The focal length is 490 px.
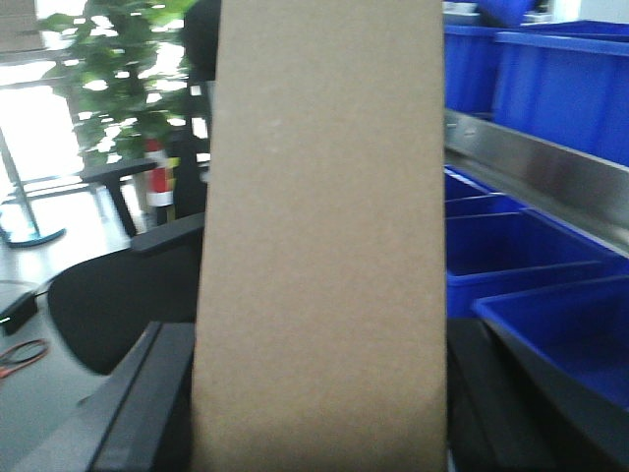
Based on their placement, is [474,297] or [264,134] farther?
[474,297]

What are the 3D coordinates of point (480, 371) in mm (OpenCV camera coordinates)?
(29, 27, 86)

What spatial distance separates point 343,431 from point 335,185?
0.04 m

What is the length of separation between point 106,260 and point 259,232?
1521 millimetres

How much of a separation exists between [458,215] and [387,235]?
5.158ft

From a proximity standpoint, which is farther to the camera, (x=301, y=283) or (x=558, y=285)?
(x=558, y=285)

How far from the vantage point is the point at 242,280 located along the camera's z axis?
3.43 inches

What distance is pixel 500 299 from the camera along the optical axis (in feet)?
3.40

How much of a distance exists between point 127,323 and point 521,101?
996 mm

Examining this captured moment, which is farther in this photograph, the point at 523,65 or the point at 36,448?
the point at 523,65

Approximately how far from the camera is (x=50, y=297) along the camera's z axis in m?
1.33

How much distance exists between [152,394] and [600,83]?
0.72m

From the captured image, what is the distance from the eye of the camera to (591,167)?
0.60 metres

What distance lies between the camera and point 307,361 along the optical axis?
0.278 ft

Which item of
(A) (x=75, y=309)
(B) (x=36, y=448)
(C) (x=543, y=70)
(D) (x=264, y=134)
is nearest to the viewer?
(B) (x=36, y=448)

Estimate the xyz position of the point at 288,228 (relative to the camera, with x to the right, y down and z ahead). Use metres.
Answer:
(-0.005, 0.002, 0.089)

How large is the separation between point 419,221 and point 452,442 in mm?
39

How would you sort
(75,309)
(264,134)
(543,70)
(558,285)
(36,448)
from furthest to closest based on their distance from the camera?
(75,309)
(558,285)
(543,70)
(264,134)
(36,448)

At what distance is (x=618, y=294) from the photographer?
1129 millimetres

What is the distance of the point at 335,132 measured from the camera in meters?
0.09

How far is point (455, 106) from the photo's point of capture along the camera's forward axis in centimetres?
96.5

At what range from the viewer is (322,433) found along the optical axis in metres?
0.08

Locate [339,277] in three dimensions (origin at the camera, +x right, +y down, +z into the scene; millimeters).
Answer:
(5, 10, 87)
